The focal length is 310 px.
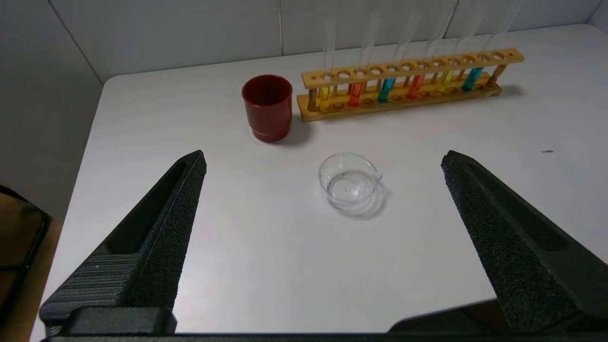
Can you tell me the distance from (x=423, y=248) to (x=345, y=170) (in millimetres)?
160

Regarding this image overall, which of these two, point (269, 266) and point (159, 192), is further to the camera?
point (269, 266)

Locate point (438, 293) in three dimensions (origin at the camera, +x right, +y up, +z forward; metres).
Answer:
(0.171, -0.155, 0.380)

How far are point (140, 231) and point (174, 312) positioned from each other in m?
0.347

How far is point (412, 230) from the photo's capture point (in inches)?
16.90

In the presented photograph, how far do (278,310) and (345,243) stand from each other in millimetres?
122

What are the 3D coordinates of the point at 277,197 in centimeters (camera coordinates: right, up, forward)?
(-3.6, -4.4, 46.3)

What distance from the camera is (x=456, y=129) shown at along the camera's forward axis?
21.03 inches

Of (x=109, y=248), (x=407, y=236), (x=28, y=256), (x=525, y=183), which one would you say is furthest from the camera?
(x=28, y=256)

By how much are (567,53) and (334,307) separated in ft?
2.421

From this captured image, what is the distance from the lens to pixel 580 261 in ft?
0.234

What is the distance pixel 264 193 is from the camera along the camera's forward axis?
0.467m

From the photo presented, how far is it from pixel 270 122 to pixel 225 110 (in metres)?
0.116

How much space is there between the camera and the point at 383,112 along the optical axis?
0.560 metres

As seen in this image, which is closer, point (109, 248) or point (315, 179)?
point (109, 248)

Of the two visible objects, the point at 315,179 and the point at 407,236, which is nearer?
the point at 407,236

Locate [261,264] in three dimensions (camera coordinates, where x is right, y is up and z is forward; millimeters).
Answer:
(-51, -127, 405)

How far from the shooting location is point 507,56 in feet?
1.760

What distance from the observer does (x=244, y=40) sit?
648 millimetres

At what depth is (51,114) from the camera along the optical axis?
721 mm

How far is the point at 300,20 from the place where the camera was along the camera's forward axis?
0.633 m

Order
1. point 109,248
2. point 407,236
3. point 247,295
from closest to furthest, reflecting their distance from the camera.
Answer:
point 109,248
point 247,295
point 407,236

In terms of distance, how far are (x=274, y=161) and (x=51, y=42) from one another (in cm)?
50.2
